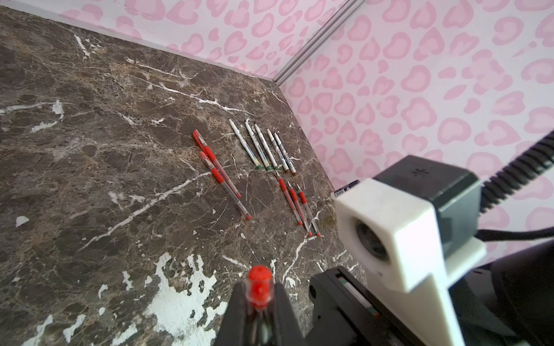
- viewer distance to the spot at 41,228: 8.5 in.
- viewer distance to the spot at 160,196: 12.8 in.
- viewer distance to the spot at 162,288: 10.9 in.
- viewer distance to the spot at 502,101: 24.2 in.
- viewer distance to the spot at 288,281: 17.6 in.
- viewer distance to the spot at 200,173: 15.7 in.
